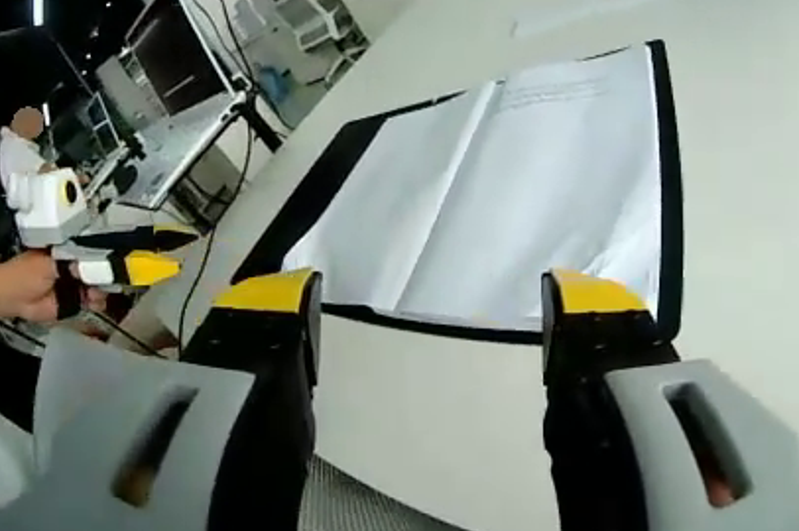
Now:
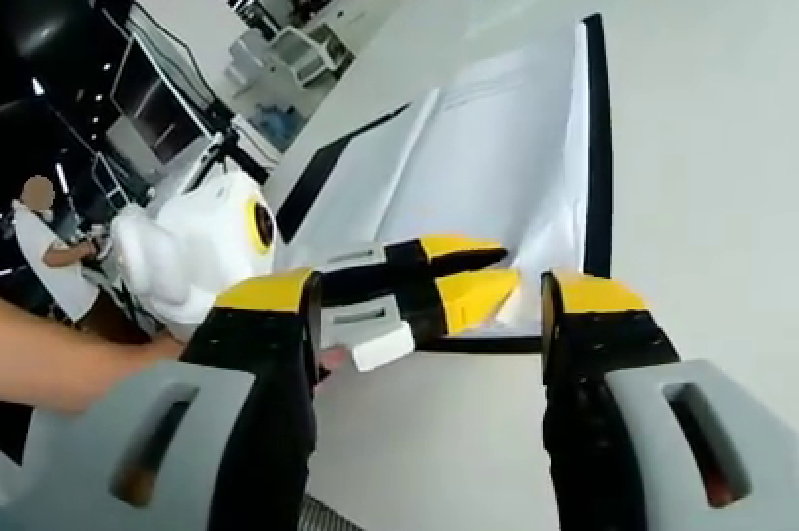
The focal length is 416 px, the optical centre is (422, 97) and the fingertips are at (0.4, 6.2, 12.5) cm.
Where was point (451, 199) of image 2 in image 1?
[523, 200]
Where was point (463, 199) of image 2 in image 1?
[537, 202]
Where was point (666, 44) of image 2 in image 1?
[728, 80]
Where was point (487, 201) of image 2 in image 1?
[562, 208]
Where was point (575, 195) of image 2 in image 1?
[649, 216]
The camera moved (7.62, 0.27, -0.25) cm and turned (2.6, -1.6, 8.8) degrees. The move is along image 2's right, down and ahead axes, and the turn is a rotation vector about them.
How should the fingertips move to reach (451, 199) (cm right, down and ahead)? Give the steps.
Match in image 1: (523, 200)
Lens distortion: small
Corrected for the turn = (523, 200) rotated by (-2.6, 1.6, -8.8) degrees = (553, 203)
Parallax in x = 553 - 451 = 102 px
Pixels from centre = 553 - 422 = 131 px
Depth = (focal length · move right - pixels from centre · move ahead) / parallax = (416 · 7.62 - 131 · (-0.25)) / 102 = (3169.92 - (-32.75)) / 102 = 3202.67 / 102 = 31.4 cm
Right of the camera ≈ 2.3 cm
Down from the camera ≈ 7.9 cm
From the fingertips = (right, down, depth) - fingertips = (2.3, 7.9, 31.4) - (0.4, 6.2, 12.5) = (1.9, 1.7, 18.9) cm
If I closed now, would that point be between the fingertips? no
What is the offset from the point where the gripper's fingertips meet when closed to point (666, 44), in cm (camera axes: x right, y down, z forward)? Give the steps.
Match in image 1: (728, 80)
Lens distortion: too large to triangulate
Depth by eye ≈ 27.9 cm
Right of the camera ≈ 18.7 cm
Down from the camera ≈ -4.1 cm
From the fingertips = (right, down, depth) - fingertips = (18.7, -4.1, 27.9) - (0.4, 6.2, 12.5) = (18.3, -10.3, 15.4) cm
If I closed now, would that point be between the fingertips? no
